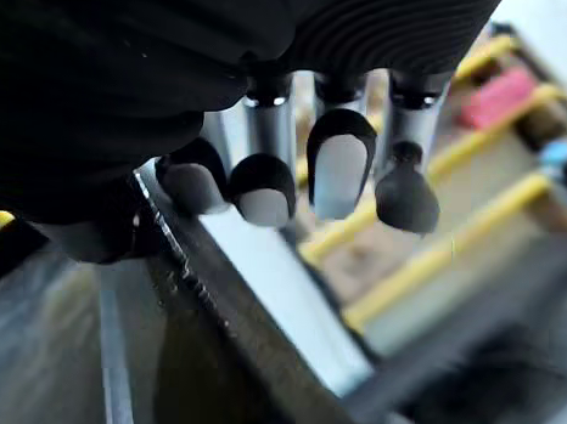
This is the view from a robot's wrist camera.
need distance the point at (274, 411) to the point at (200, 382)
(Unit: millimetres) Around 20 millimetres, point to point.
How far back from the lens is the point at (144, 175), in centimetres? Maybe 10.5 centimetres.
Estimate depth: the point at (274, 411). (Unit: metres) About 0.064 metres from the camera.
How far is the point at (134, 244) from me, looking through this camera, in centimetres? It's 10.0 centimetres away.
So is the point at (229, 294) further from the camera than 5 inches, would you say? no
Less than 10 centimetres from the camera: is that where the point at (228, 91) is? yes
